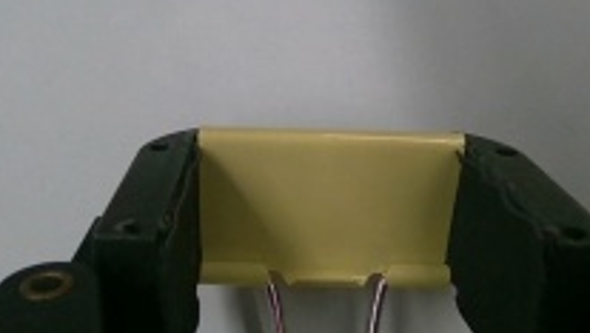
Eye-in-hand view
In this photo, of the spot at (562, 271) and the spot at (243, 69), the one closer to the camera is the spot at (562, 271).
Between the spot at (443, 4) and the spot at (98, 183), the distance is 8.3 centimetres.
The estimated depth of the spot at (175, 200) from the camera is 7.2 centimetres.
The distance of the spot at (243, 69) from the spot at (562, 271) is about 8.4 centimetres.
